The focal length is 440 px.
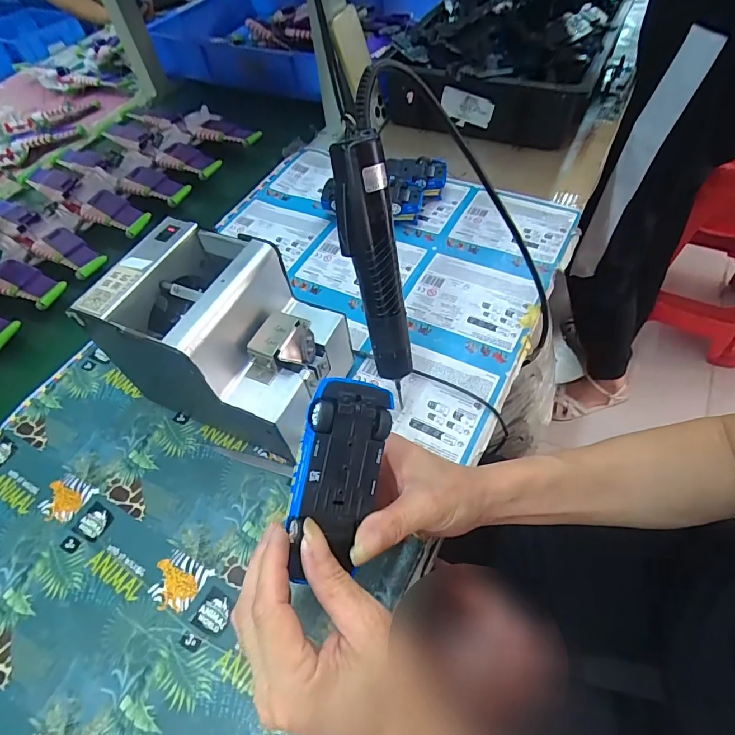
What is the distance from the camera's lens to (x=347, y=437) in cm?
27.9

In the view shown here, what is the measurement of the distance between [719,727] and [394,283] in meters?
0.404

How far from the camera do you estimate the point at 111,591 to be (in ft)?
1.187

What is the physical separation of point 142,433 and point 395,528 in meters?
0.301

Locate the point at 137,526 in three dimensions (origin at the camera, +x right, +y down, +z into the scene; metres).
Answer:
(-0.205, 0.141, 0.393)

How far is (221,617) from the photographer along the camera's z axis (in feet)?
1.128

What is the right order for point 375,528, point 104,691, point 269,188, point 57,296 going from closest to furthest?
point 375,528 → point 104,691 → point 57,296 → point 269,188

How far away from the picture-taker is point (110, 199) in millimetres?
649

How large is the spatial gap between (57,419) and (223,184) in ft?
1.624

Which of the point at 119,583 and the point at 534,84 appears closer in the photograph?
the point at 119,583

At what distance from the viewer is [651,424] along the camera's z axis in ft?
4.736

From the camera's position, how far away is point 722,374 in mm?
1267

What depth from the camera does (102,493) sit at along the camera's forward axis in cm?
41.2

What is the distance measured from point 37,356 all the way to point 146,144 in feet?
1.370

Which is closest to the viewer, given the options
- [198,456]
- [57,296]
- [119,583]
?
[119,583]

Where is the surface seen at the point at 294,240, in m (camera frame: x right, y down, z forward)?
(-0.099, -0.172, 0.604)

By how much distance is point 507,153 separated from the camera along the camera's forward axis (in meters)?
0.705

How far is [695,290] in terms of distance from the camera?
1458mm

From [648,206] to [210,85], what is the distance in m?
0.932

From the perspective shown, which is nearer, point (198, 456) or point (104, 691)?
point (104, 691)

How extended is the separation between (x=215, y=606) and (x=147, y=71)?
1048 mm

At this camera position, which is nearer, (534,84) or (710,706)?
(710,706)

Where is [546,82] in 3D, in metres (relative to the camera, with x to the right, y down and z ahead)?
(0.240, -0.381, 0.597)
